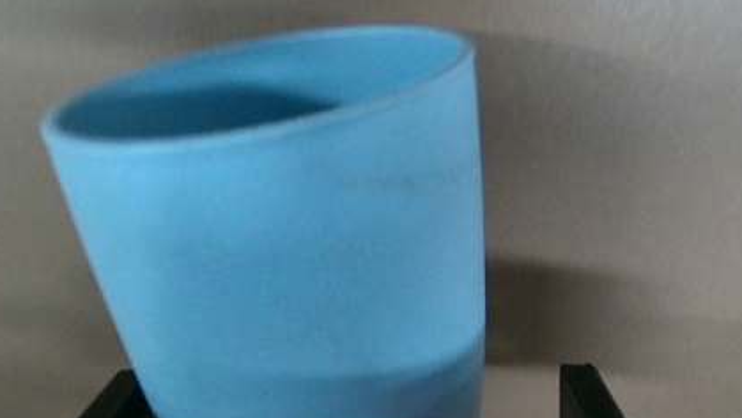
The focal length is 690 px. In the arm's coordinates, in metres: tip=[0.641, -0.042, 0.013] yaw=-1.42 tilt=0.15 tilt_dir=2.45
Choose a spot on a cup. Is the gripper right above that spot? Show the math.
Cup: pixel (277, 231)
Where the gripper would land: (359, 377)
Offset right in the image ≈ -0.001 m
Offset up in the image ≈ 0.058 m
Image right, in the arm's axes = (cos(yaw), sin(yaw)) = (cos(-1.42), sin(-1.42)) = (0.150, -0.989)
Image up, in the arm's axes = (-sin(yaw), cos(yaw)) = (0.989, 0.150)
Move = offset right × image right + offset up × image up = -0.001 × (0.150, -0.989) + 0.058 × (0.989, 0.150) = (0.057, 0.010) m
Goal = tip + move = (0.641, -0.042) + (0.057, 0.010) = (0.698, -0.032) m
Length of the move = √(0.057² + 0.010²) = 0.058 m
Lined up (within 0.02 m)? 0.058 ≥ 0.02, so no
